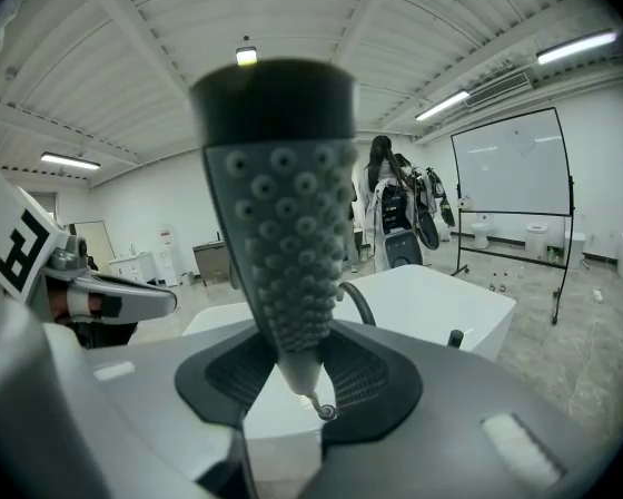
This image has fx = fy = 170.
- Give me the range from the camera to the spot at pixel <186, 179>.
- 2.65 m
- Give me the range from the camera to the spot at pixel <385, 109>.
- 2.57 m
- Give me the range from the camera to the spot at pixel <185, 201>.
- 2.73 m
- Give me the range from the camera to the spot at pixel <447, 250>.
- 2.67 m
- Give me the range from the camera to the spot at pixel <165, 154>.
- 2.36 m
- Give me the range from the camera to the spot at pixel <426, 114>.
- 2.15 m
- Estimate how far from the lens the spot at pixel <169, 165> is.
- 2.51 m
